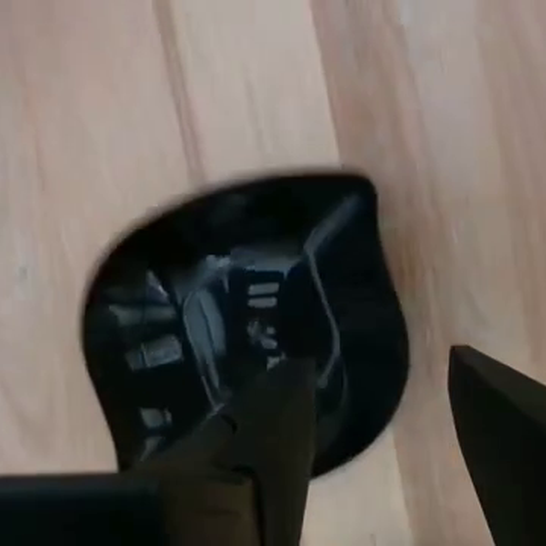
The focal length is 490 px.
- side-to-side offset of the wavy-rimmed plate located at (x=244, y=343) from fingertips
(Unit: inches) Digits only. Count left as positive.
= 1.3
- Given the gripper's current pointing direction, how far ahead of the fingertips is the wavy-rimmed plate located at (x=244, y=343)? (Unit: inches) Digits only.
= 0.9
